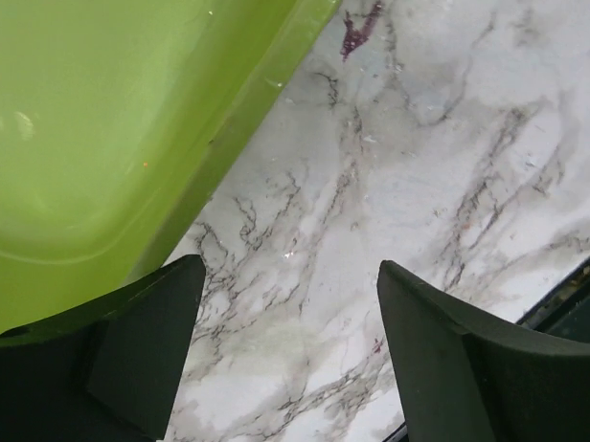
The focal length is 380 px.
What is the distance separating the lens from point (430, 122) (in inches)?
7.62

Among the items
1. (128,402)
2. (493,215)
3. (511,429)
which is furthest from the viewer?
(493,215)

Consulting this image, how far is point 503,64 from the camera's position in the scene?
182 millimetres

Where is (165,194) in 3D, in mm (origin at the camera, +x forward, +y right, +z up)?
(194, -67, 14)

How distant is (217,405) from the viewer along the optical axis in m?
0.286

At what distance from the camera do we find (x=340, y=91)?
18.3cm

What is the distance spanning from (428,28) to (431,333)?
14.4cm

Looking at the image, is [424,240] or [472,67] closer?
[472,67]

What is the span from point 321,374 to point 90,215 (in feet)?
0.626

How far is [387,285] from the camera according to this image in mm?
133

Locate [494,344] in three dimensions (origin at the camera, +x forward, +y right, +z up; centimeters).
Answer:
(6.5, 3.5, -2.2)

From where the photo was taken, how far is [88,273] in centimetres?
20.5

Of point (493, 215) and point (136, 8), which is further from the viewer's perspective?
point (493, 215)

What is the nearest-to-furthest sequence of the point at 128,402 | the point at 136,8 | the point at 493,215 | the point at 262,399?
the point at 128,402 → the point at 136,8 → the point at 493,215 → the point at 262,399

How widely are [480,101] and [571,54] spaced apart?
0.153ft

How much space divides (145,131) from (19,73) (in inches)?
2.28

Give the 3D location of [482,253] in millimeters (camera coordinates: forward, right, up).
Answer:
(235, 118, -20)

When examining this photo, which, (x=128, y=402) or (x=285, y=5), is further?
(x=285, y=5)

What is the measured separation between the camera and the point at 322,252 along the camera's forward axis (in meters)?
0.226

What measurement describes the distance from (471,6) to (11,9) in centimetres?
20.0

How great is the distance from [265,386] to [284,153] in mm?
180

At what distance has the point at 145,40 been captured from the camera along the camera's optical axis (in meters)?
0.166

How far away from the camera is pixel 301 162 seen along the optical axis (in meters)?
0.199
